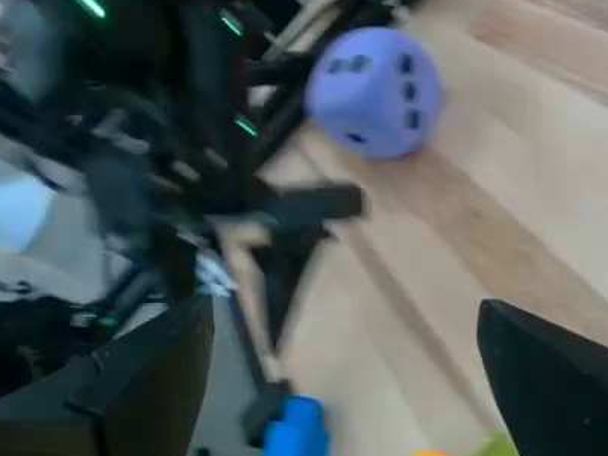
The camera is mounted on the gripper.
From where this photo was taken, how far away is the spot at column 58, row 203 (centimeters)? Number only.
410.3
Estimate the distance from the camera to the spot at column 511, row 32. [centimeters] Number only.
39.6
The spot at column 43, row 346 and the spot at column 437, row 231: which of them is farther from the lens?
spot at column 43, row 346
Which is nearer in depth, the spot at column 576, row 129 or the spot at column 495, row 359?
spot at column 495, row 359
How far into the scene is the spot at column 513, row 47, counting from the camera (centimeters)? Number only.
38.9
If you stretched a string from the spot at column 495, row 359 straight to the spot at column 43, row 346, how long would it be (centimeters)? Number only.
65.2
